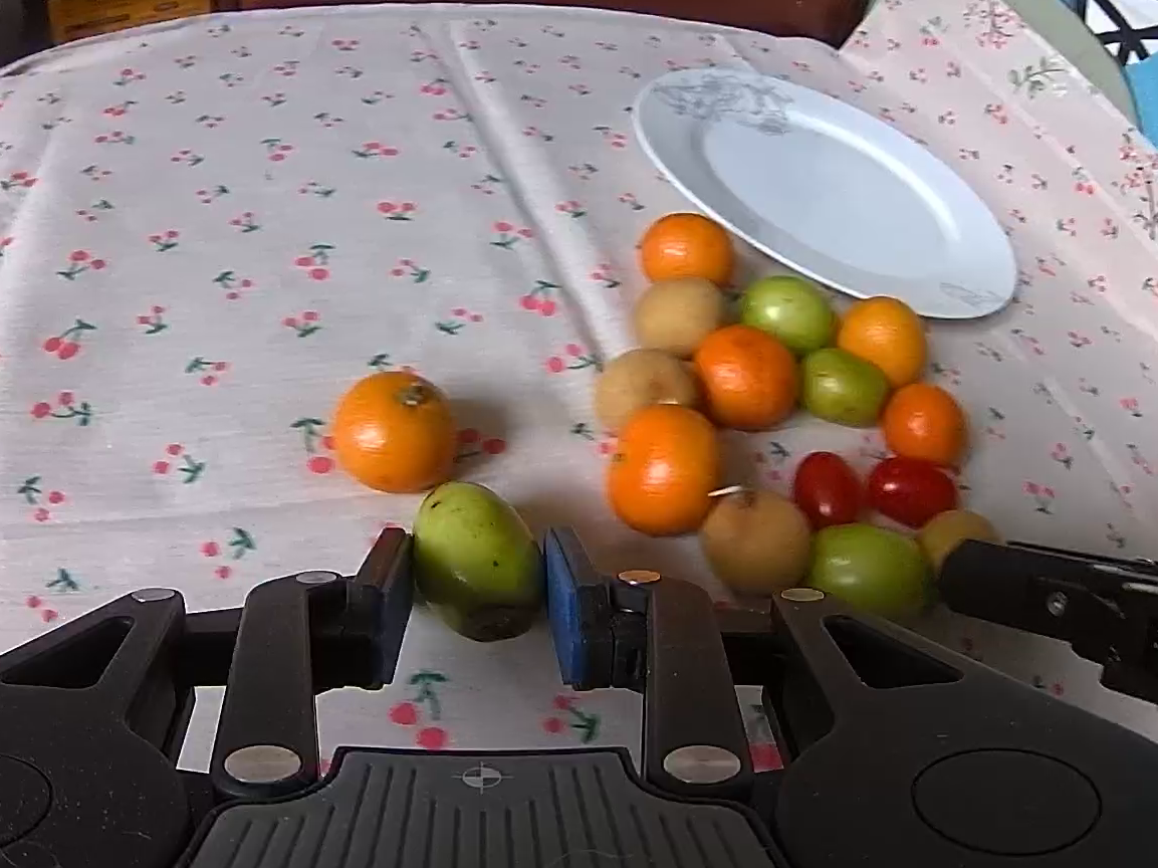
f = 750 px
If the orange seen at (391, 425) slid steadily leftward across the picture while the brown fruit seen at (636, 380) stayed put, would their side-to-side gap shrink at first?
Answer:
no
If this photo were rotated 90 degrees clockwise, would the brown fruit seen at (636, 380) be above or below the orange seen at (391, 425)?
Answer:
below
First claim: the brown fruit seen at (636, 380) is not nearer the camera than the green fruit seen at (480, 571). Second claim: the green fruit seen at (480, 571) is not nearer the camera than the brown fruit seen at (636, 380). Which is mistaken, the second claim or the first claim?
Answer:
the second claim
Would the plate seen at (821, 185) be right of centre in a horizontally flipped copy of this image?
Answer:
no
